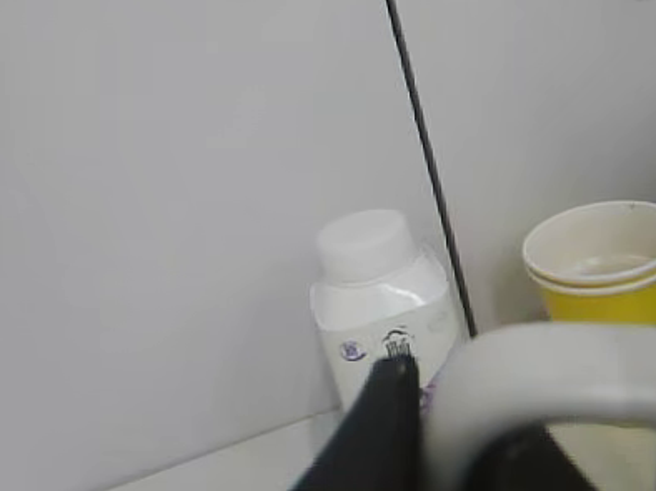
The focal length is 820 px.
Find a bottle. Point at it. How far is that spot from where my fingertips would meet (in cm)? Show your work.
Where the fingertips would meet: pixel (435, 416), depth ≈ 12.0 cm
Bottle: pixel (380, 302), depth ≈ 32.8 cm
Ahead = object depth - fingertip depth = 32.8 - 12.0 = 20.8 cm
Right of the fingertips ≈ -1.8 cm
Down from the fingertips ≈ 0.9 cm
Straight-line distance = sqrt(ahead^2 + right^2 + down^2) = sqrt(20.8^2 + (-1.8)^2 + 0.9^2) = 20.9 cm
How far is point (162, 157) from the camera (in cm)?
37.9
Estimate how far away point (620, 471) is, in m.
0.35
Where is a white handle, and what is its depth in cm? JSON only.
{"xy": [521, 376], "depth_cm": 8.6}
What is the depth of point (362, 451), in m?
0.09
